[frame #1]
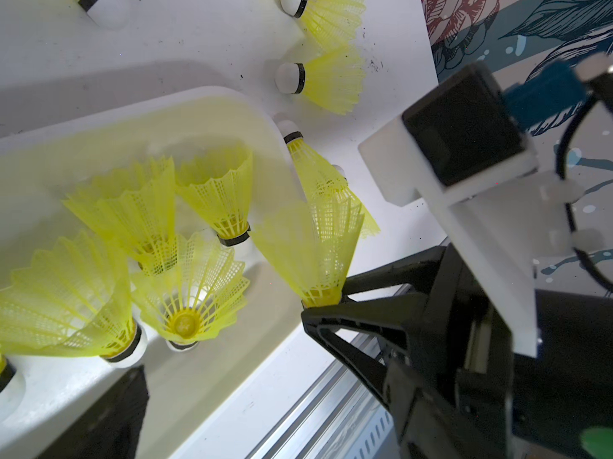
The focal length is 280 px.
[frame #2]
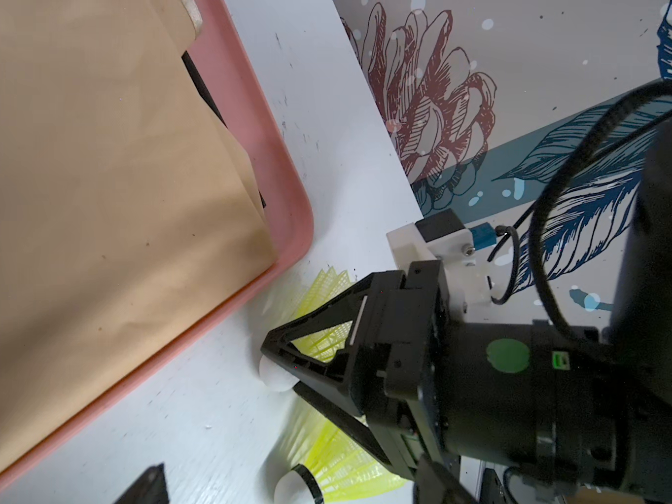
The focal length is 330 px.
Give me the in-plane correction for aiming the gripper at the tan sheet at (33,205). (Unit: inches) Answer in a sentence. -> Jog 4.1 inches to the left and 2.2 inches up.
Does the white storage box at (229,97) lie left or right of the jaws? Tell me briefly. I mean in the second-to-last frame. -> Left for the white storage box at (229,97).
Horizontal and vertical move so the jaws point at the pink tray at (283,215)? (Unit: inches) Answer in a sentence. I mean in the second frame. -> The offset is 0.4 inches to the left and 1.0 inches up.
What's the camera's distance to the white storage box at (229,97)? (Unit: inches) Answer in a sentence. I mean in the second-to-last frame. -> That's 6.8 inches.
